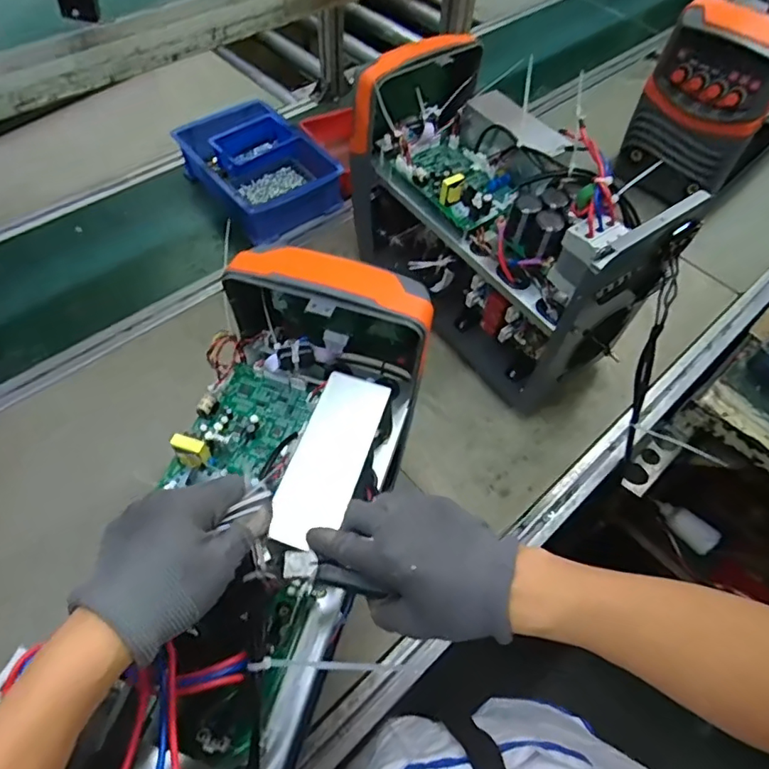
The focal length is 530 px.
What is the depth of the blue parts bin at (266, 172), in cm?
101.5
